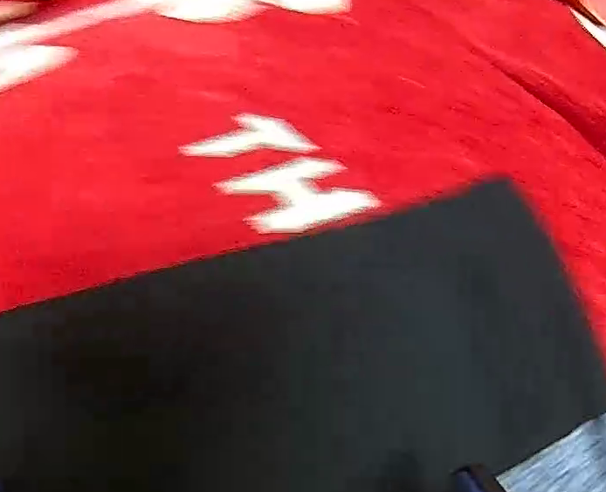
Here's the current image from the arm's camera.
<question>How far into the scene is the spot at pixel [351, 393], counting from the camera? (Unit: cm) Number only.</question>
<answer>13.7</answer>
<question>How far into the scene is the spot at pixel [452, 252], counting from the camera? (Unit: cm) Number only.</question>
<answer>16.6</answer>
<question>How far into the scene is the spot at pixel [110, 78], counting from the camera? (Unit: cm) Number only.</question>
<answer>28.6</answer>
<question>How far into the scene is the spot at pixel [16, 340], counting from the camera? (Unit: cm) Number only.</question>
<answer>13.7</answer>
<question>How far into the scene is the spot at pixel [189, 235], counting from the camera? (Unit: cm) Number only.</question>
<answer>20.3</answer>
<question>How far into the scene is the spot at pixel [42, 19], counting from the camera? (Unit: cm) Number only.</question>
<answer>36.2</answer>
